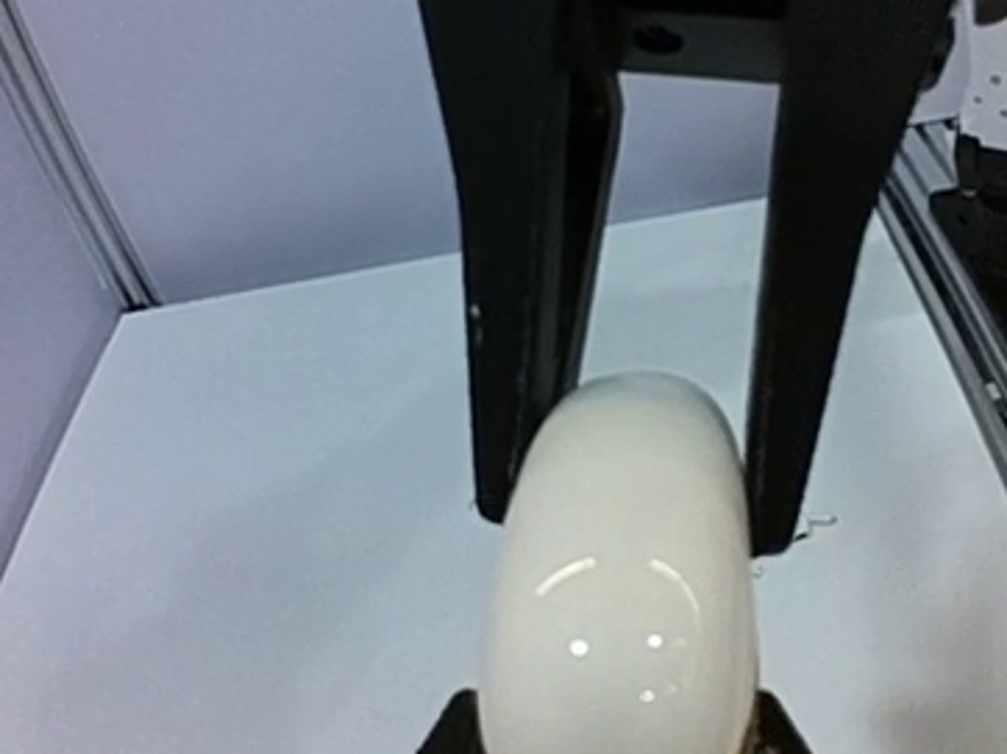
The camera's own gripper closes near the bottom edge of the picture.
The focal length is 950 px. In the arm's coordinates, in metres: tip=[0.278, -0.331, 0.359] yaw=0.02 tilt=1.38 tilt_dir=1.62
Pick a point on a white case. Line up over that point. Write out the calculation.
White case: at (618, 624)
Where the gripper would land: (612, 733)
Gap right in the image ≈ 0.007 m
Gap up in the image ≈ -0.007 m (measured parallel to the ground, though from here the point appears above the landing spot)
Image right, in the arm's axes = (cos(yaw), sin(yaw)) = (cos(0.02), sin(0.02)) = (1.000, 0.020)
Image up, in the arm's axes = (-sin(yaw), cos(yaw)) = (-0.020, 1.000)
Move = gap right × image right + gap up × image up = 0.007 × (1.000, 0.020) + (-0.007) × (-0.020, 1.000) = (0.007, -0.007) m
Target = tip + move = (0.278, -0.331) + (0.007, -0.007) = (0.285, -0.338) m
Distance to move = √(0.007² + (-0.007)²) = 0.010 m
Lined up before the move (within 0.02 m)? 0.010 < 0.02, so yes
